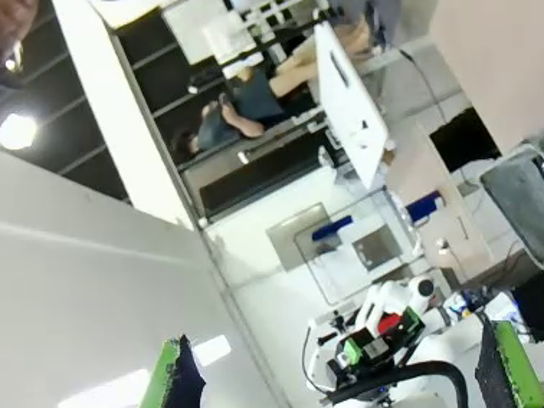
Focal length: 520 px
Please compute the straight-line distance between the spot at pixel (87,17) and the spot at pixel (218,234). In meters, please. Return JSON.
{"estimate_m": 2.632}
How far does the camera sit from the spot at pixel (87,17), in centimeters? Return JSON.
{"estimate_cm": 484.1}
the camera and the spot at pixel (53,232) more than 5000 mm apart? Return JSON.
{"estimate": false}
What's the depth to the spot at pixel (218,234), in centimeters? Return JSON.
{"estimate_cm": 546.8}
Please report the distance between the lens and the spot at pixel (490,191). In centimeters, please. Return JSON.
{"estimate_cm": 86.8}
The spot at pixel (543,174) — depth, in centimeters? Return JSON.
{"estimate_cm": 81.9}
